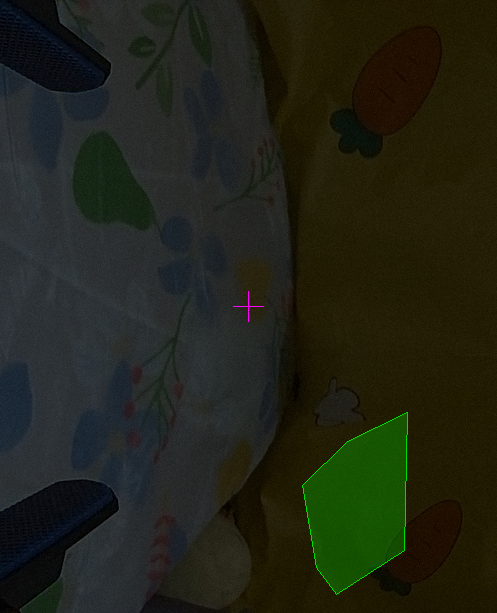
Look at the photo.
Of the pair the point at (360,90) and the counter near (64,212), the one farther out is the point at (360,90).
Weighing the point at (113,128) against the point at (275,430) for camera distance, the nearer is the point at (113,128).
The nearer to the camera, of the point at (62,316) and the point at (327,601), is the point at (62,316).
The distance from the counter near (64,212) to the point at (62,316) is 6.0 centimeters.
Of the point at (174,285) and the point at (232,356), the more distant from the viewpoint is the point at (232,356).
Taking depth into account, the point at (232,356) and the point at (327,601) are 43.7 centimeters apart.
